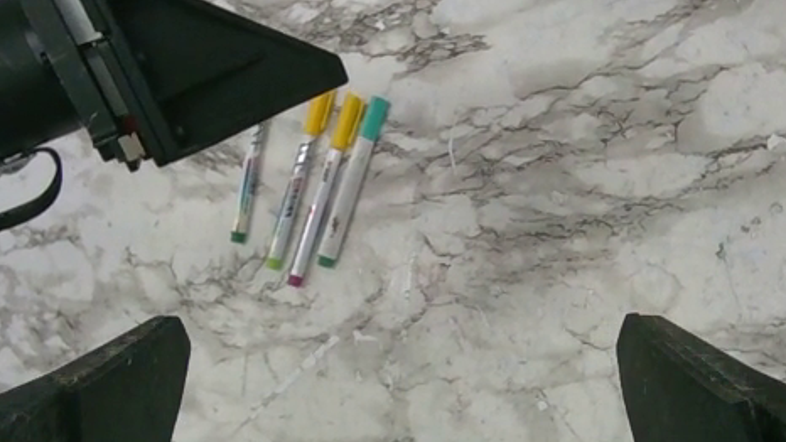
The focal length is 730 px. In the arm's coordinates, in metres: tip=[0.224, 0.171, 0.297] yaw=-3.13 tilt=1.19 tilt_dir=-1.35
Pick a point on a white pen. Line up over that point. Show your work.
White pen: pixel (360, 159)
Spot straight below the gripper: (660, 396)
Offset right in the image ≈ -0.186 m
Offset up in the image ≈ 0.165 m
Image right, in the arm's axes = (cos(yaw), sin(yaw)) = (cos(-3.13), sin(-3.13)) = (-1.000, -0.012)
Image up, in the arm's axes = (-sin(yaw), cos(yaw)) = (0.012, -1.000)
Move = offset right × image right + offset up × image up = -0.186 × (-1.000, -0.012) + 0.165 × (0.012, -1.000) = (0.188, -0.163) m
Target = tip + move = (0.224, 0.171) + (0.188, -0.163) = (0.412, 0.008) m
Distance to move = √(0.188² + (-0.163)²) = 0.249 m
Already lined up (within 0.02 m)? 0.249 ≥ 0.02, so no
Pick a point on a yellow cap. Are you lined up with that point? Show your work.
Yellow cap: pixel (349, 117)
Spot straight below the gripper: (660, 396)
Offset right in the image ≈ -0.193 m
Offset up in the image ≈ 0.197 m
Image right, in the arm's axes = (cos(yaw), sin(yaw)) = (cos(-3.13), sin(-3.13)) = (-1.000, -0.012)
Image up, in the arm's axes = (-sin(yaw), cos(yaw)) = (0.012, -1.000)
Move = offset right × image right + offset up × image up = -0.193 × (-1.000, -0.012) + 0.197 × (0.012, -1.000) = (0.195, -0.195) m
Target = tip + move = (0.224, 0.171) + (0.195, -0.195) = (0.419, -0.024) m
Distance to move = √(0.195² + (-0.195)²) = 0.276 m
Lined up (within 0.02 m)? 0.276 ≥ 0.02, so no
